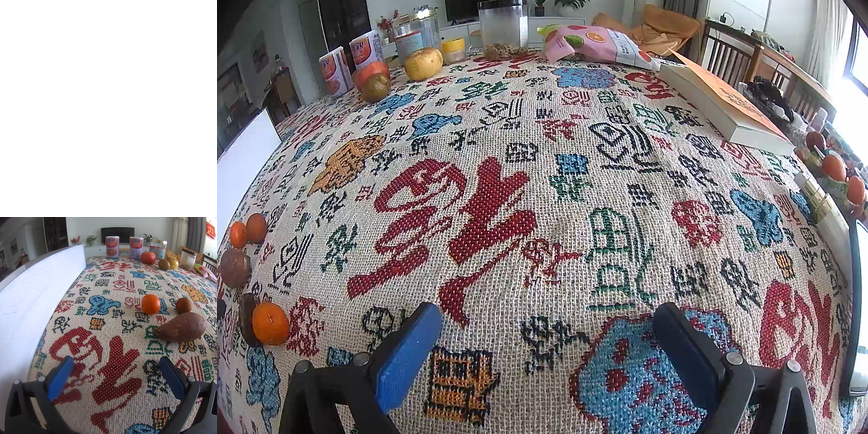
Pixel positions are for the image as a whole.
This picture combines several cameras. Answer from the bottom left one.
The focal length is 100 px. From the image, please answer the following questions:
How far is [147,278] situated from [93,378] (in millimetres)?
271

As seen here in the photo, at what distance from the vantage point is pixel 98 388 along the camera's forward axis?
93 millimetres

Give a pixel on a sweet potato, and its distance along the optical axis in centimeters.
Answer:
[182, 327], 10.3 centimeters

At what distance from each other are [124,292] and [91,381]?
0.577ft

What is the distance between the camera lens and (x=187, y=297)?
194 millimetres

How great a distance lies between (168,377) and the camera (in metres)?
0.076

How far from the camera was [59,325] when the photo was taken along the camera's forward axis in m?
0.156

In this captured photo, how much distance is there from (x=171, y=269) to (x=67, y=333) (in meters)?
0.475

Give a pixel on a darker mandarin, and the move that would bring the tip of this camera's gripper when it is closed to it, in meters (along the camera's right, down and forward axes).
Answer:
(183, 305), offset (0.117, -0.072, 0.009)

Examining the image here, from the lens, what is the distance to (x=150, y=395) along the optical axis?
0.083m

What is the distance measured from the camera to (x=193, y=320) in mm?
101

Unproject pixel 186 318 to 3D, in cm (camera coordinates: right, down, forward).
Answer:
(9.9, -1.0, 10.4)

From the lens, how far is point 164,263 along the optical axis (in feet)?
0.968

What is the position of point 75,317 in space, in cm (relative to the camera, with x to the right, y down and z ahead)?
(-5.4, -1.4, 16.6)

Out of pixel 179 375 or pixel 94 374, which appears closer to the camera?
pixel 179 375

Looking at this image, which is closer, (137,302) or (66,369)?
(66,369)

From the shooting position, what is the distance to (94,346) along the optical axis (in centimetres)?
12.8

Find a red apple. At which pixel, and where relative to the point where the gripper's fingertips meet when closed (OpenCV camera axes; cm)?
(148, 257), offset (14.9, -31.8, 20.4)

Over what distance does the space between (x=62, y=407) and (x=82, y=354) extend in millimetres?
71

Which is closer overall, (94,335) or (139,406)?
(139,406)
